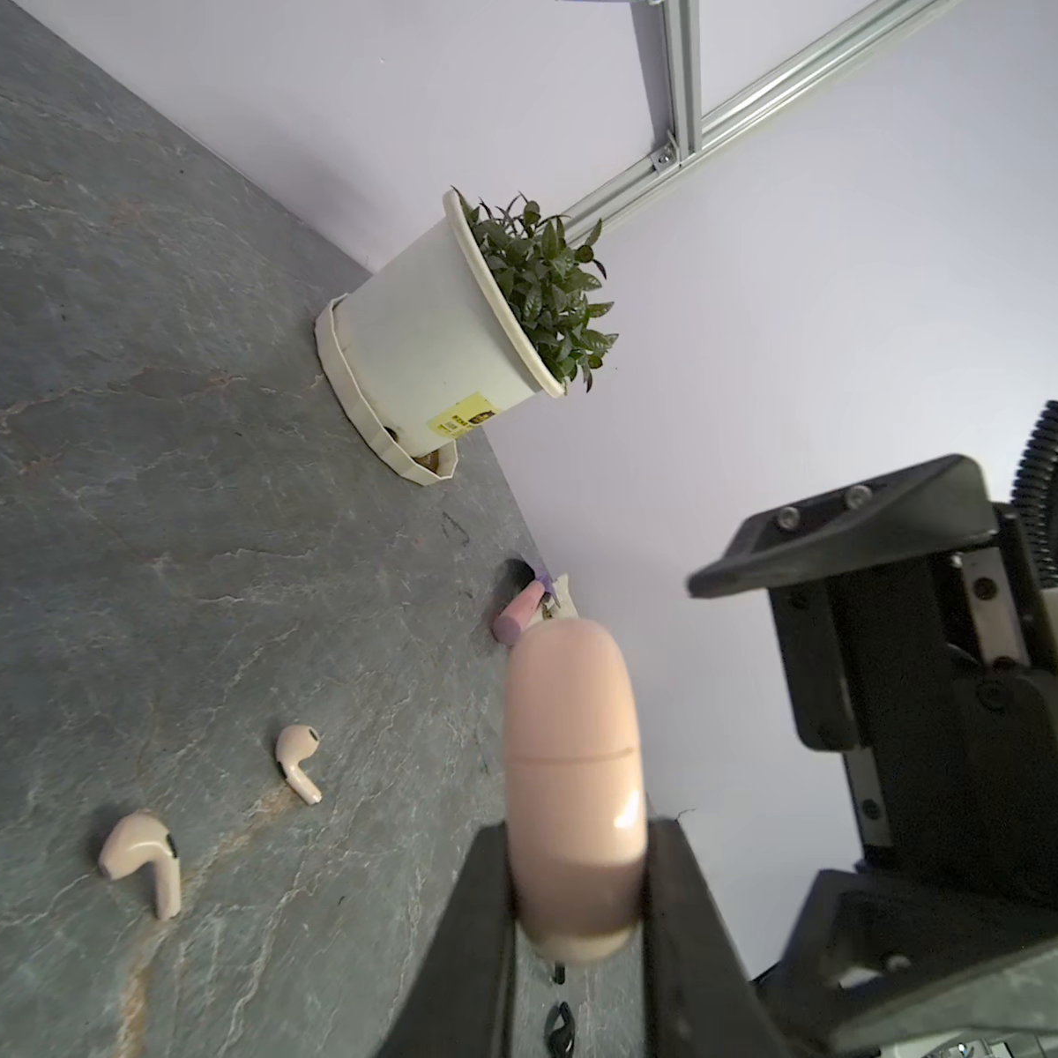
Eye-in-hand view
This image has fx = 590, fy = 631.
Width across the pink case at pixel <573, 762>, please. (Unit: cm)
About 1.9 cm across.
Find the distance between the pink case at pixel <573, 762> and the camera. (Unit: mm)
It's 80 mm away.
